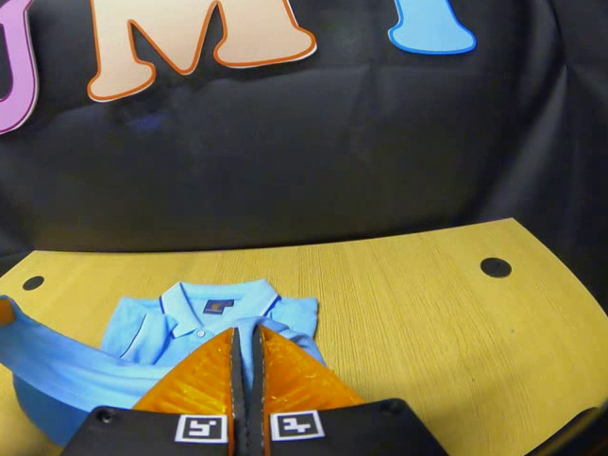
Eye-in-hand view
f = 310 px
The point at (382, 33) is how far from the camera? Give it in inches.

14.2 in

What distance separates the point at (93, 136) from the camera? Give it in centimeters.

37.8 cm

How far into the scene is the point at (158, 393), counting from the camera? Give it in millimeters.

79 mm

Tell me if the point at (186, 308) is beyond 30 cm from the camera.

Yes

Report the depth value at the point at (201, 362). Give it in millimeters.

105 mm

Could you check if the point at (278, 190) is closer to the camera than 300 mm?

No

